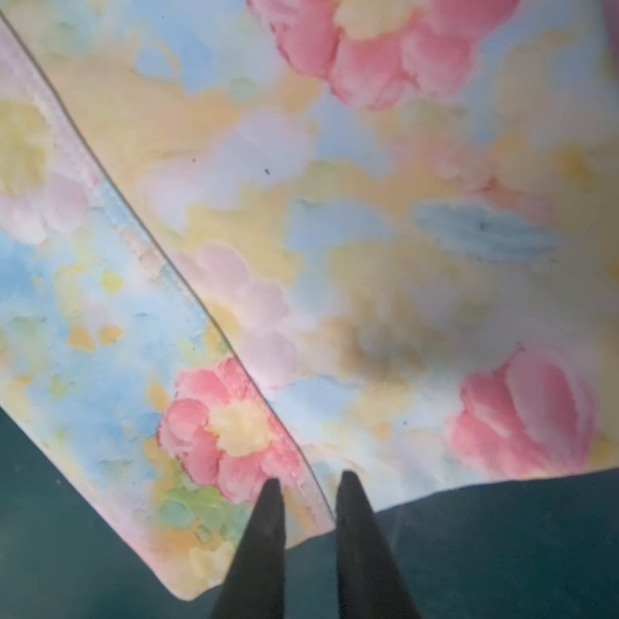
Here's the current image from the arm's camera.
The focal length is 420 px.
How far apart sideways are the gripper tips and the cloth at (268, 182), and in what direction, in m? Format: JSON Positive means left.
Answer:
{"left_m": 0.013}
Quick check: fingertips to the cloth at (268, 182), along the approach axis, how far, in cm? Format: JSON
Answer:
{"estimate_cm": 3.9}
